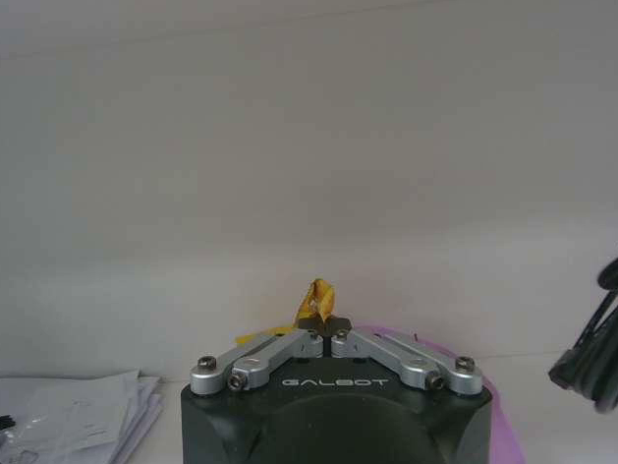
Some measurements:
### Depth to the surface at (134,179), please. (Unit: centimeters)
39.2

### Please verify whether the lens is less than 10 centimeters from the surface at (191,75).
no

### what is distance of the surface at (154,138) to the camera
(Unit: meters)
0.377

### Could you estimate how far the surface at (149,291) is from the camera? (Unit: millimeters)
433

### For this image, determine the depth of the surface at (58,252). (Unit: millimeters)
419

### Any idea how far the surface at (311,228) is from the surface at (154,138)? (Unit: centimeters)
18.1

